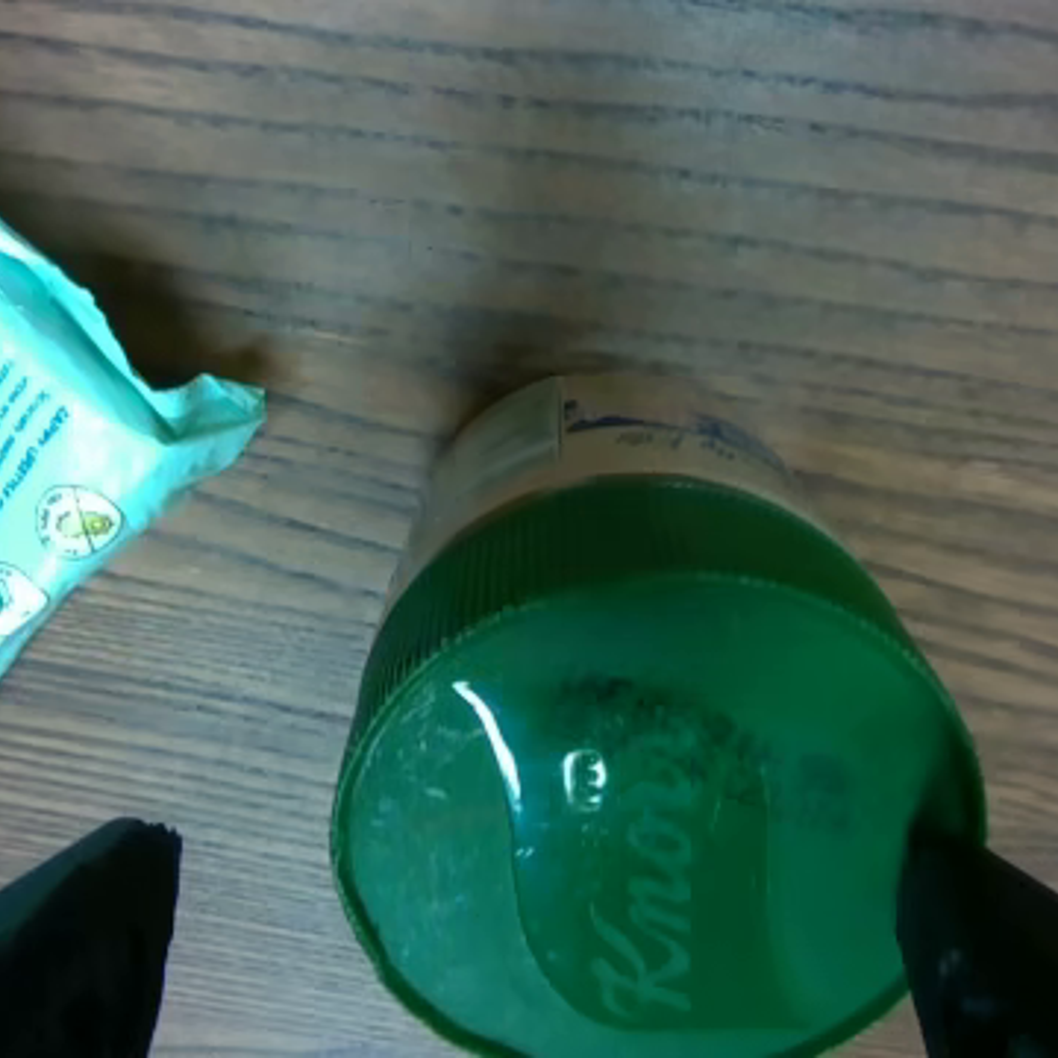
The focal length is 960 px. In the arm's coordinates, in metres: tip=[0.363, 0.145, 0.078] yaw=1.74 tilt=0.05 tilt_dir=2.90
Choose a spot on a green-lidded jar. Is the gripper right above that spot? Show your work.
Green-lidded jar: pixel (656, 747)
Where the gripper would land: (539, 870)
Gap right in the picture ≈ 0.011 m
Gap up in the picture ≈ 0.013 m
Picture right, in the arm's axes = (cos(yaw), sin(yaw)) = (cos(1.74), sin(1.74)) = (-0.168, 0.986)
Picture up, in the arm's axes = (-sin(yaw), cos(yaw)) = (-0.986, -0.168)
Move = gap right * picture right + gap up * picture up = 0.011 * (-0.168, 0.986) + 0.013 * (-0.986, -0.168) = (-0.015, 0.009) m
Target = tip + move = (0.363, 0.145) + (-0.015, 0.009) = (0.348, 0.154) m
Length of the move = sqrt((-0.015)^2 + 0.009^2) = 0.017 m
Lined up (within 0.02 m)? 0.017 < 0.02, so yes
